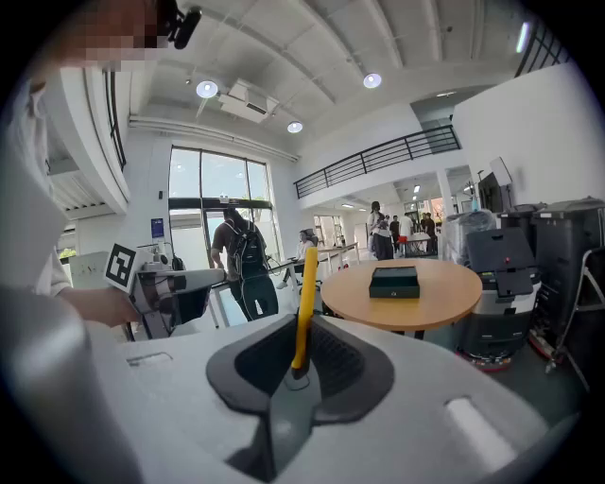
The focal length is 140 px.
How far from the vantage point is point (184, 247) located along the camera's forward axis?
284.7 cm

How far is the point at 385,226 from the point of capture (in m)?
2.555

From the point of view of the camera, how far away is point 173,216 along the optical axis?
267.8 cm

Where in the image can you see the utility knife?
(304, 303)

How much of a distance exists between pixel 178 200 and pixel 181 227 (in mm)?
661

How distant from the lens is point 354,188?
4019 mm

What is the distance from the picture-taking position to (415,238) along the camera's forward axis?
6.866 ft

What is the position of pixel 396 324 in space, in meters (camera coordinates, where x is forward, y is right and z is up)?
(0.378, 0.297, -0.264)

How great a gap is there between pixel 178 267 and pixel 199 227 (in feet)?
4.068

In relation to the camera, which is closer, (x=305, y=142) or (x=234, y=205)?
(x=234, y=205)

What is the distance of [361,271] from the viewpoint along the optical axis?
1.014 meters

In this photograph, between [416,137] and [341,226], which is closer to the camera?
[416,137]

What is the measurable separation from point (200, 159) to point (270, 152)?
232.0 centimetres

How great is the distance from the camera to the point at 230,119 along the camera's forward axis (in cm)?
325.3

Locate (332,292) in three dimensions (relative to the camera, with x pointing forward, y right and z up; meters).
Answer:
(0.767, 0.154, -0.277)

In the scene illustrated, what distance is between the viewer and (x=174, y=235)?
267.7 cm

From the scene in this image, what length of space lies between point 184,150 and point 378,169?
5.394 meters

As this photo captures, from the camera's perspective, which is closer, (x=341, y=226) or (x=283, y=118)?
(x=283, y=118)
